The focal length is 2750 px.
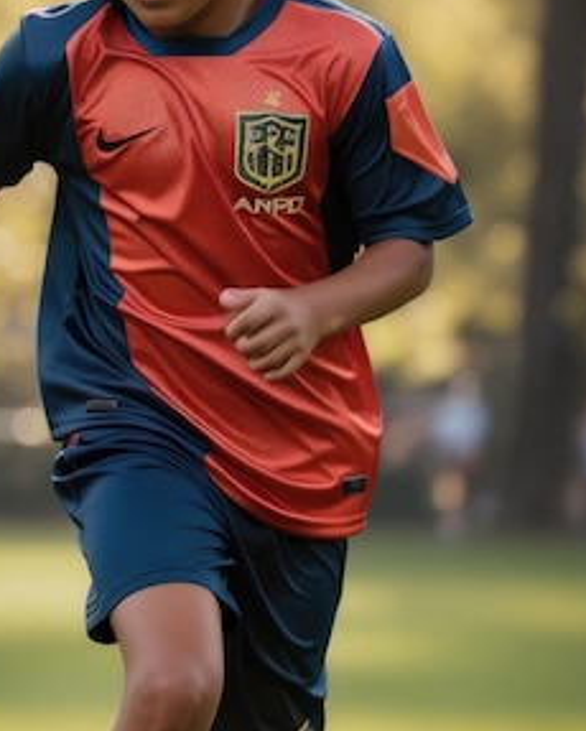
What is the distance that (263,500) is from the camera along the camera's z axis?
15.7ft

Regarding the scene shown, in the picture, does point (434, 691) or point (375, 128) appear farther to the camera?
point (434, 691)

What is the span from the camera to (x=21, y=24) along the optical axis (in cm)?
504

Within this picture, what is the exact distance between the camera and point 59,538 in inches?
1285

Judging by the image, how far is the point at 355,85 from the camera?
4.99m

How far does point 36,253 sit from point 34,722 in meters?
38.3

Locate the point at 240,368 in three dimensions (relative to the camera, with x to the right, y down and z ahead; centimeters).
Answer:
(-9, 0, 479)

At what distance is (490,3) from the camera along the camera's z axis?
3885cm

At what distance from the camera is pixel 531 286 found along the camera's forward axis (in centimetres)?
3400

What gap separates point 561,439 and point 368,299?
1159 inches

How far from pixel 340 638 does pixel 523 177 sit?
109ft

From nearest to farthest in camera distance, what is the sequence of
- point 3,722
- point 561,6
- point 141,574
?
point 141,574, point 3,722, point 561,6

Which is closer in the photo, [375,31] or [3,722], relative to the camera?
[375,31]

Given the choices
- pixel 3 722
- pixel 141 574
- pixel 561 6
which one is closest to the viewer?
pixel 141 574

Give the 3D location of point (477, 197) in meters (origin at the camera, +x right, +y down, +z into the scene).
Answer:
(3.32, -3.02, 49.73)

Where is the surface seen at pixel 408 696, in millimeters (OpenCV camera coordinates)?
(572, 1635, 13588)

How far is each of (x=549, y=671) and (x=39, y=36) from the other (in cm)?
1025

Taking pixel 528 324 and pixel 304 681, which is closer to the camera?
pixel 304 681

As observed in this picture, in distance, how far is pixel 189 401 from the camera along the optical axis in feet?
15.7

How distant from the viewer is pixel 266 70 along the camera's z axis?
494 centimetres

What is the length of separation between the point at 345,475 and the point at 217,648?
1.66 ft

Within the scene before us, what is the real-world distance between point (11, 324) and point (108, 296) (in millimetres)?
57249

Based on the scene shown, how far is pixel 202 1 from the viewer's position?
4.87 metres
